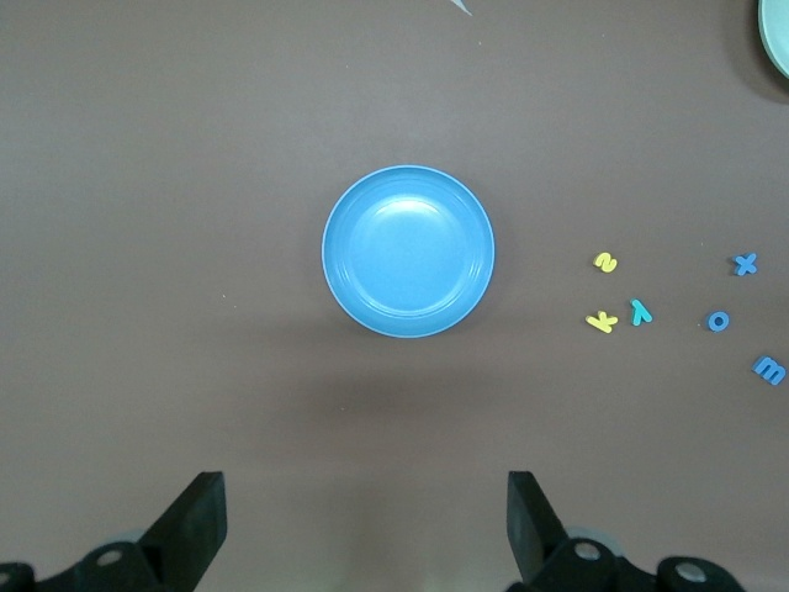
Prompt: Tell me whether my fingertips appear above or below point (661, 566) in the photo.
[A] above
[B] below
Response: A

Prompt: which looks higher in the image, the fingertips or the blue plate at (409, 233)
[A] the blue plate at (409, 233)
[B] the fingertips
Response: A

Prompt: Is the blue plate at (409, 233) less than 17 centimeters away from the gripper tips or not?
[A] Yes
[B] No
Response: B

